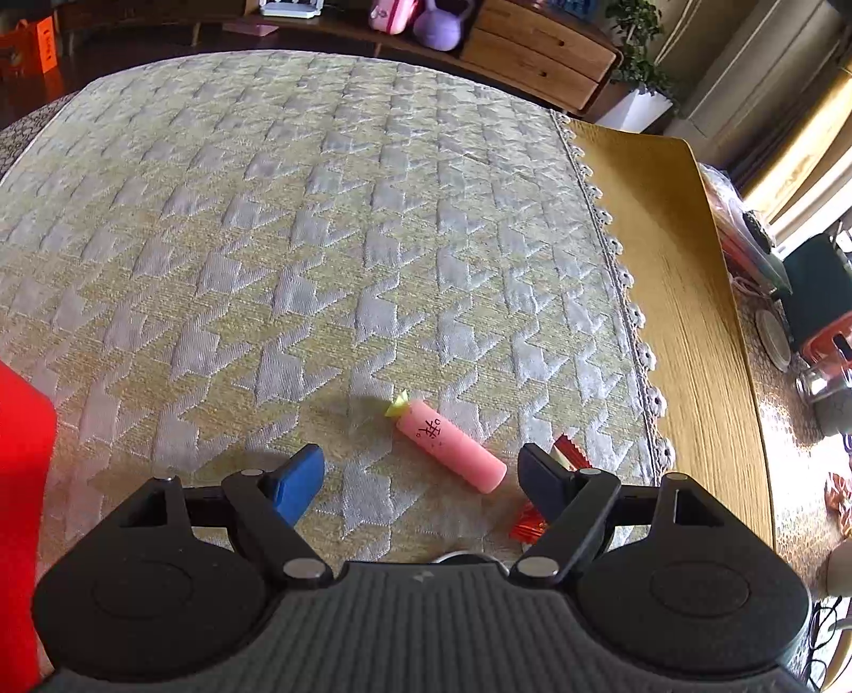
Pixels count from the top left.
**Question:** Sorting detections by x descending, would the patterned cloth at (240, 249) come after or before an object sitting exactly at the image centre?
**Answer:** After.

**Question:** A card covers exactly one half of the image, left or right. Which half must it be if the part of the patterned cloth at (240, 249) is hidden?
**Answer:** Left.

